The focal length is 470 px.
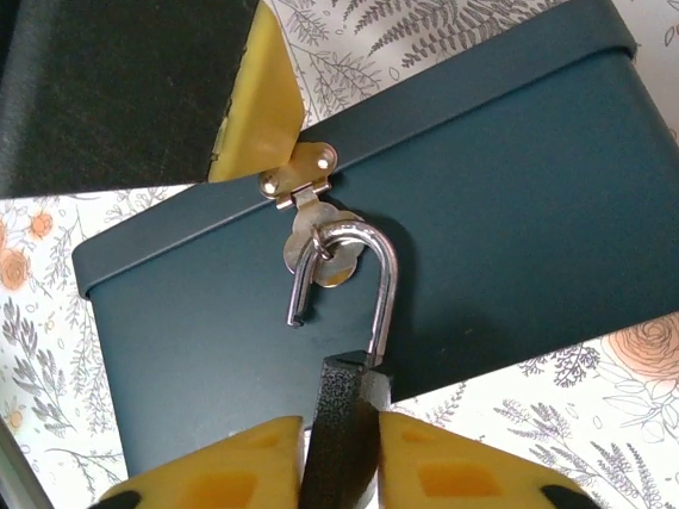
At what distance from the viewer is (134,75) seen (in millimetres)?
75

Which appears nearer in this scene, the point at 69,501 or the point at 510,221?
the point at 510,221

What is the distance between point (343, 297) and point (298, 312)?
0.013 metres

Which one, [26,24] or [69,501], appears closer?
[26,24]

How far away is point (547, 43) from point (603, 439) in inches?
6.58

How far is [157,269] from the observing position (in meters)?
0.150

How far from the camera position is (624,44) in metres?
0.120

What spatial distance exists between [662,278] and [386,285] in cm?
6.6

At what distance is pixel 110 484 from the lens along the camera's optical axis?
10.89 inches

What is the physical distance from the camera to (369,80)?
0.265 metres

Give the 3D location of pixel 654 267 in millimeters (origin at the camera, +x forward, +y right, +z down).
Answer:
(111, 75, 3)

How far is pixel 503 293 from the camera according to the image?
0.120 metres

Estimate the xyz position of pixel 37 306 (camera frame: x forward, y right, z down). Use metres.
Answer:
(0.319, -0.212, 0.037)

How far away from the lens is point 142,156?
0.261 ft

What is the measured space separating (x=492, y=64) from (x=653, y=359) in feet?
0.502

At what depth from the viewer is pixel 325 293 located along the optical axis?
0.130m

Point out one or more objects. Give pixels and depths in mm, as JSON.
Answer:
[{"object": "black padlock", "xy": [343, 390], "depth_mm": 79}]

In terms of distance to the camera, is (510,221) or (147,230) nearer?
(510,221)
